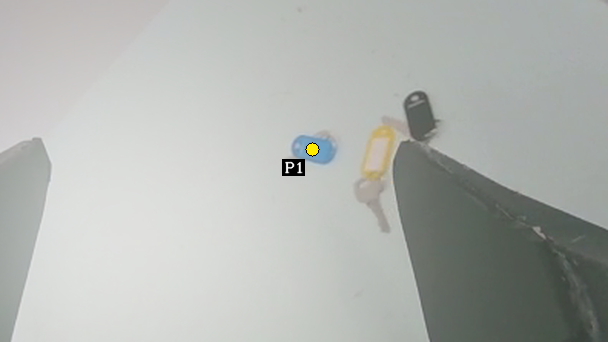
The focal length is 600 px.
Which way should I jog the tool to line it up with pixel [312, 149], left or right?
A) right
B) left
A) right
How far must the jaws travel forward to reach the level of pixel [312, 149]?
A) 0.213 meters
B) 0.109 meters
A) 0.213 meters
